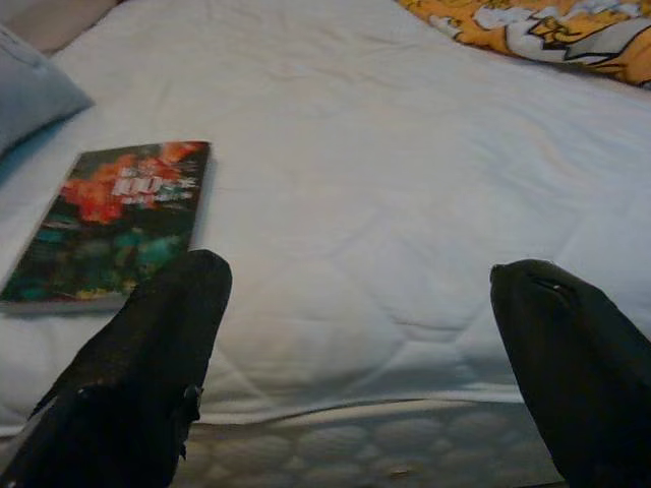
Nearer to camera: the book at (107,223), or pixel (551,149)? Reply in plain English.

Checking the book at (107,223) against pixel (551,149), the one with less depth is the book at (107,223).

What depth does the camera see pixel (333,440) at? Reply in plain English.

In camera coordinates, pixel (333,440) has a depth of 14.4 inches.

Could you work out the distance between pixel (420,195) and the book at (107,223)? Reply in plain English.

distance from pixel (420,195) to the book at (107,223) is roughly 11.6 inches

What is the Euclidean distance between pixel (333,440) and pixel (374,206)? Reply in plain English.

From pixel (333,440) to pixel (374,206) it is 8.6 inches.

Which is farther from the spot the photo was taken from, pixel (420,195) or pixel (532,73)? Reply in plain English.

As for pixel (420,195) and pixel (532,73), the farther away is pixel (532,73).

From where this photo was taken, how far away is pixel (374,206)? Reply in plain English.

The distance from the camera to pixel (374,206) is 16.0 inches.

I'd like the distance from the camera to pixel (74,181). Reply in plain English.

The camera sees pixel (74,181) at a depth of 16.1 inches.

